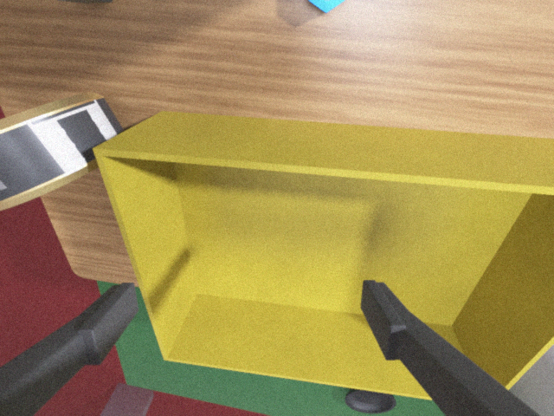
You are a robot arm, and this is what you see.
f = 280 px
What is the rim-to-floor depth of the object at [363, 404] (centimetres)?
~0.7 cm
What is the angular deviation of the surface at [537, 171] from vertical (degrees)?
~0 degrees
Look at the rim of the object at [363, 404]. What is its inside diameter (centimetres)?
~5.2 cm
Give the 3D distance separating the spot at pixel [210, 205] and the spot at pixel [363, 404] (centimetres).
~32.4 cm
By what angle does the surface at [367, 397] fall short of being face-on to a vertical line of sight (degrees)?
~0 degrees
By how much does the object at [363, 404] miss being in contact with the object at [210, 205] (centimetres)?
~11.6 cm
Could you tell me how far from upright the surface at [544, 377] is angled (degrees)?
~0 degrees
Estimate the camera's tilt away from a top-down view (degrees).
~33 degrees
